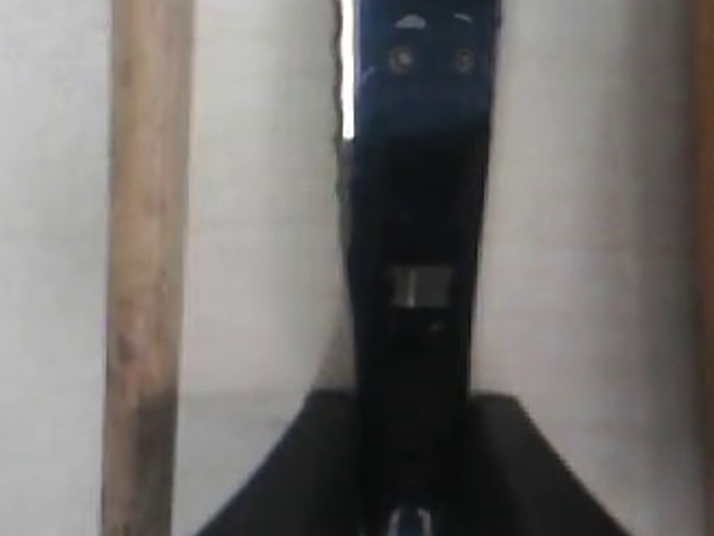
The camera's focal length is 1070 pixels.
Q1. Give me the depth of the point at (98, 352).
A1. About 115 millimeters.

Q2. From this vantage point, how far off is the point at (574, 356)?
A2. About 112 millimeters from the camera.

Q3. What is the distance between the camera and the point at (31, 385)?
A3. 116 millimeters from the camera.

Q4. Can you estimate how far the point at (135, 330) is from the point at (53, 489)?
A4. They're about 22 millimeters apart.

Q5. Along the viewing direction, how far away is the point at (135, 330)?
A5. Somewhere near 112 millimeters.

